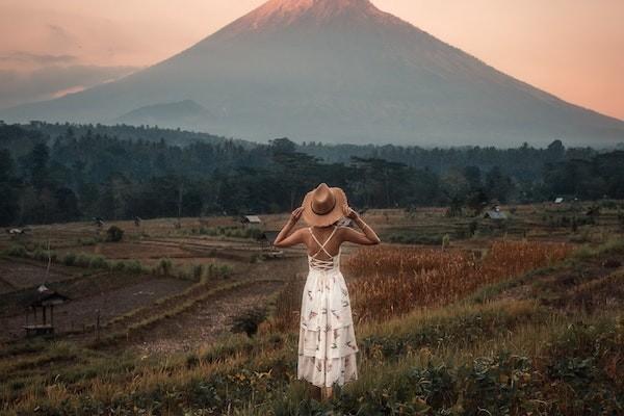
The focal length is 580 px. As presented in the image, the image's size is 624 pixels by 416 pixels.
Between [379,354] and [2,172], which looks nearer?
[379,354]

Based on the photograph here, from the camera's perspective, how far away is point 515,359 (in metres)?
4.75

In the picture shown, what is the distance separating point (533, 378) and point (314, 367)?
172 cm

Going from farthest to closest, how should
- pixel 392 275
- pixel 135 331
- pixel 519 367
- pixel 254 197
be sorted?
1. pixel 254 197
2. pixel 392 275
3. pixel 135 331
4. pixel 519 367

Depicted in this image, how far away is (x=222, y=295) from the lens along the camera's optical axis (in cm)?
2012

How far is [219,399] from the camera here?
16.6 feet

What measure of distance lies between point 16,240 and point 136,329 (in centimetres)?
2527

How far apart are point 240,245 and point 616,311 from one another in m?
27.0

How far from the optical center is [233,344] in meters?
9.02

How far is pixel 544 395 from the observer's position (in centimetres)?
434

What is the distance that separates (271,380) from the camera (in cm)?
596

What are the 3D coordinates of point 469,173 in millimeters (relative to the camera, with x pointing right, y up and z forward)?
(18992, 4200, 70000)

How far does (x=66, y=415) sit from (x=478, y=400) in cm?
351

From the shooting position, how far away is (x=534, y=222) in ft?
119

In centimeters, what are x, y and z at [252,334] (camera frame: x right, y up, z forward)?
(-124, -263, 1208)

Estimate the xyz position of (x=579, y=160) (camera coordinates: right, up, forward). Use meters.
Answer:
(29.33, 5.18, 63.59)

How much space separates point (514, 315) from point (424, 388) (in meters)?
4.26

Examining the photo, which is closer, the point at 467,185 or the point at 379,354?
the point at 379,354

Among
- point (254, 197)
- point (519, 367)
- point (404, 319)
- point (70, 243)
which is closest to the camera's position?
point (519, 367)

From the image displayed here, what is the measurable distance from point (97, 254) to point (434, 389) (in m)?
28.1

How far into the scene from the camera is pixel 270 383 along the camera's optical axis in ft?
18.7

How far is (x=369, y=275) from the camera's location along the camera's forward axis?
1820 centimetres

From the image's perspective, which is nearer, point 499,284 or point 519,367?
point 519,367
